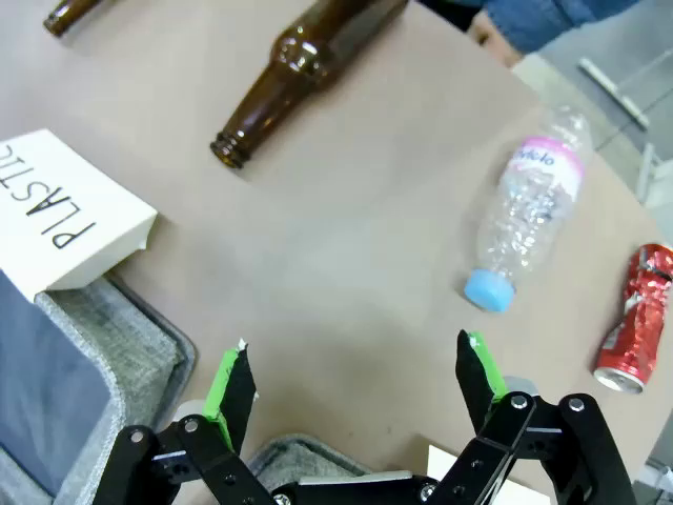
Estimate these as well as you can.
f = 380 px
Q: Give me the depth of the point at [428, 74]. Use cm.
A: 22.7cm.
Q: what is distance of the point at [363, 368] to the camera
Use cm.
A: 20.0cm.
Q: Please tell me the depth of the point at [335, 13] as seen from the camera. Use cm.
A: 19.4cm.
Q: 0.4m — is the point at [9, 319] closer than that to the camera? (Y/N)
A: Y.
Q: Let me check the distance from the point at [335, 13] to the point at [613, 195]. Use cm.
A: 22.8cm.
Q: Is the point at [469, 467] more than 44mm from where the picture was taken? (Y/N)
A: Y.
